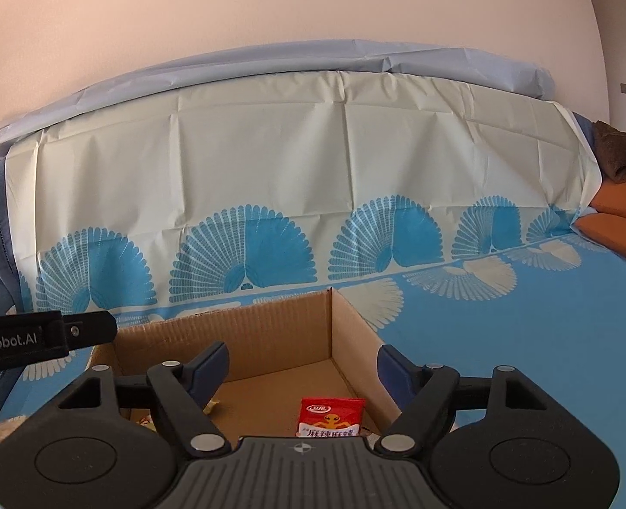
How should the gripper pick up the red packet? Pinch it gently, without crushing it
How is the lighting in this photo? Soft and fairly dim indoors
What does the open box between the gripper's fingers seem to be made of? It seems to be made of brown cardboard.
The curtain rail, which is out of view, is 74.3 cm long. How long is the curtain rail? The curtain rail is 74.3 cm long.
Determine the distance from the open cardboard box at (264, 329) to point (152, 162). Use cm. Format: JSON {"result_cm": 37.5}
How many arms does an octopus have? Eight arms
